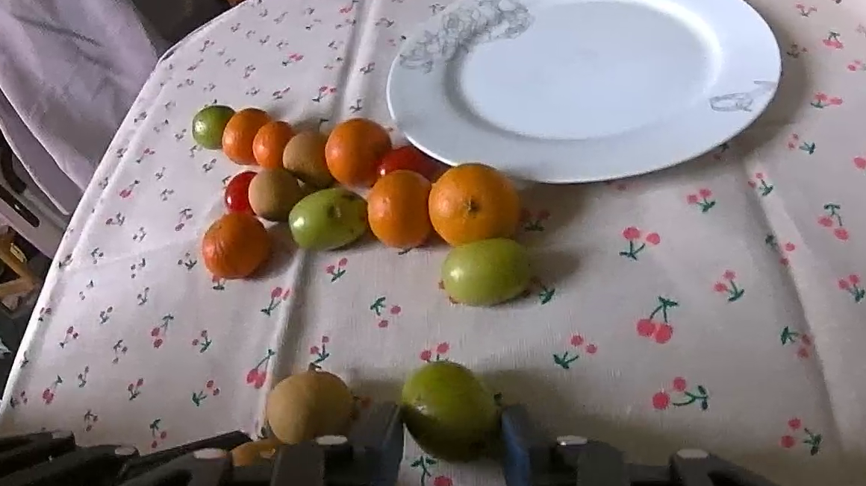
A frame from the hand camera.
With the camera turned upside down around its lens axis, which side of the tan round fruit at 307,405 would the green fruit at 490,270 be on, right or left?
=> left
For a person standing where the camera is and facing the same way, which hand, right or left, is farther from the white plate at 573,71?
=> left
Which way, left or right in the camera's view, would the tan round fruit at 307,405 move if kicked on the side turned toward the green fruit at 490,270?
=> left
